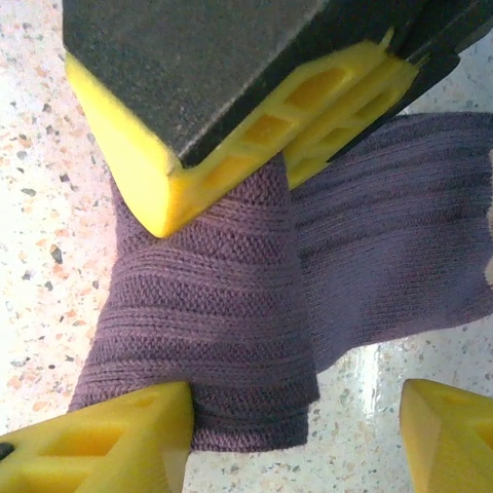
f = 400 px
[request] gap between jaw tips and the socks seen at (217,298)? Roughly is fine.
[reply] about 3cm
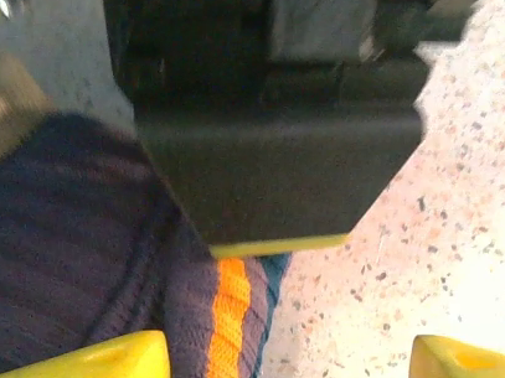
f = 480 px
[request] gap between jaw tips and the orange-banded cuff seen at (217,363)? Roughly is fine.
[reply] about 2cm
